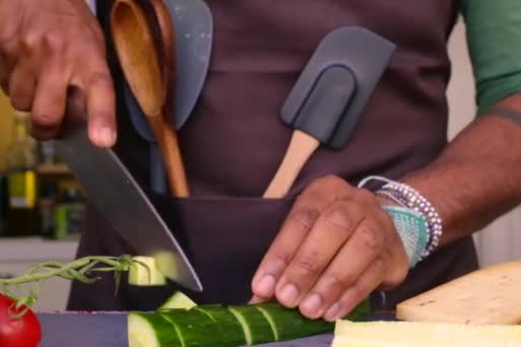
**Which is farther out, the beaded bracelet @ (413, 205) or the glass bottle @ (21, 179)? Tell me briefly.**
the glass bottle

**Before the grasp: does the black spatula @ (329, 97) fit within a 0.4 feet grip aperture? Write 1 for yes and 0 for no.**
1

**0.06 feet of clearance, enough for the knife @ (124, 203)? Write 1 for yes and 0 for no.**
0

